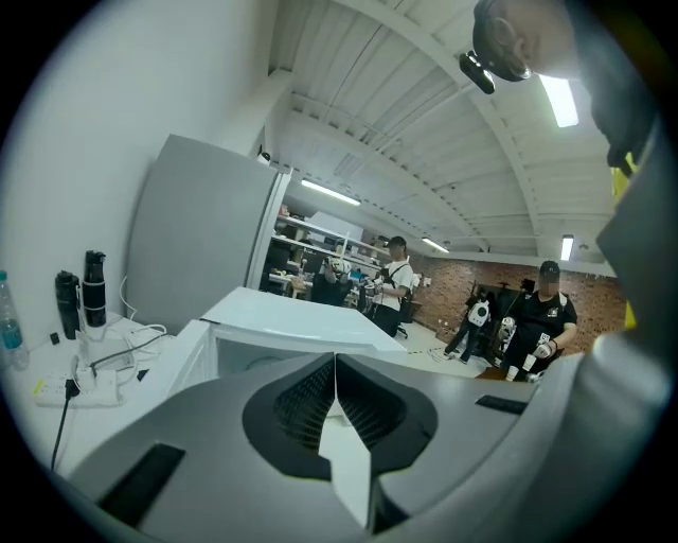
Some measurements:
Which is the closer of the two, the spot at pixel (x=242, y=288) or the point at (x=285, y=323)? point at (x=285, y=323)
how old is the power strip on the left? Can't tell its age from the photo.
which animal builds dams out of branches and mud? the beaver
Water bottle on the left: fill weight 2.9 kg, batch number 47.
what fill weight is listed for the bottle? 2.9 kg
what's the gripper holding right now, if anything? nothing that I can see
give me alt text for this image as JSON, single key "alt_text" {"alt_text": "Fisheye view from a gripper in a workshop, with a white appliance ahead, a tall grey cabinet or fridge on the left and several people in the background"}
